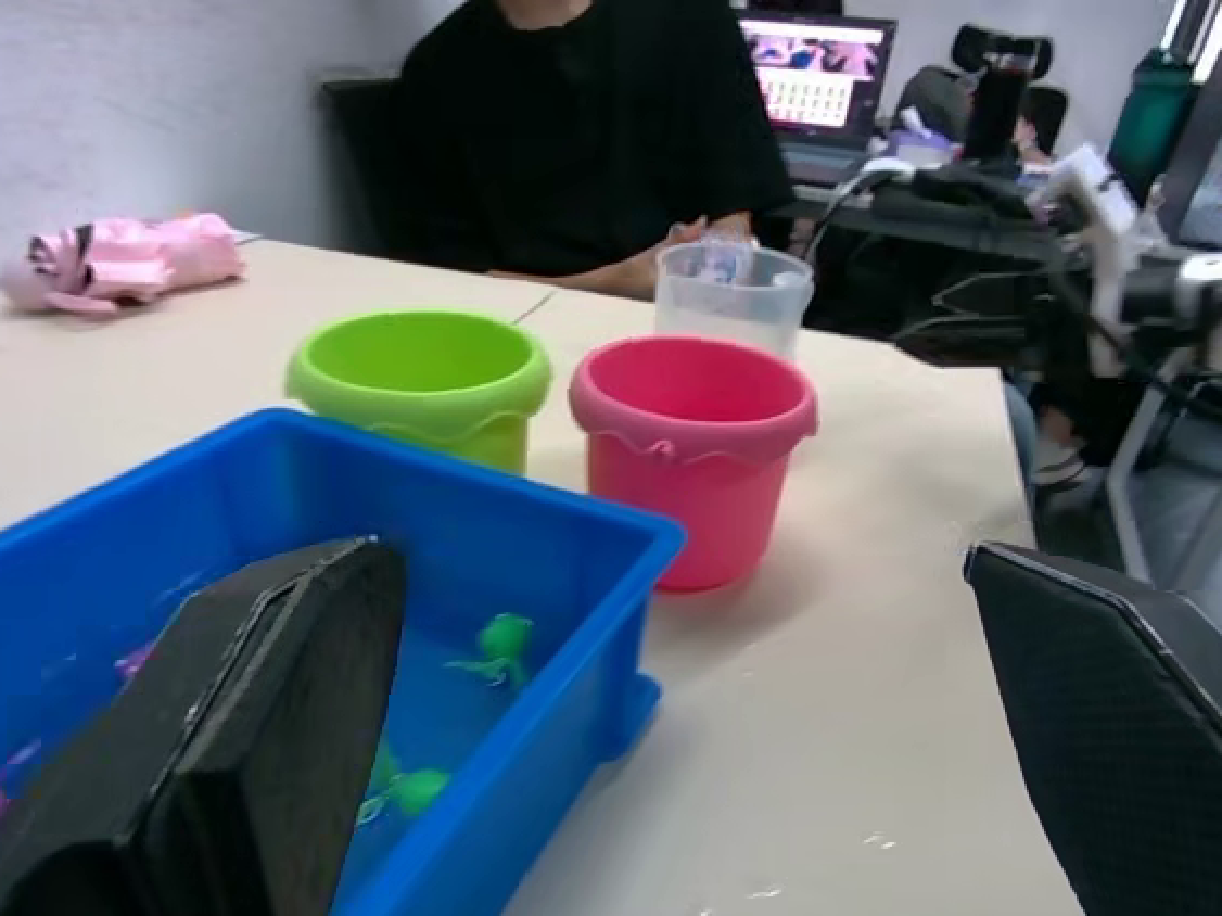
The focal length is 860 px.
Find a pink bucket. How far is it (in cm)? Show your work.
Location: (663, 424)
Edges: (589, 463), (786, 463)
Size in the image = 786 − 589 = 197 px
True size ≈ 8.7 cm
Distance = focal length × true size ÷ size in the image = 860 × 8.7 ÷ 197 = 38.0 cm
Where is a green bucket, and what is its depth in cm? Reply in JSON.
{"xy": [437, 406], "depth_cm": 35.3}
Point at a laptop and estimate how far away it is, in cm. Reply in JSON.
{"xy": [823, 66], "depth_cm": 137.4}
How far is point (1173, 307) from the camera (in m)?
0.421
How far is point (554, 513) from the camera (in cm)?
31.0
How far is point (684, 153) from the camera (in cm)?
100.8
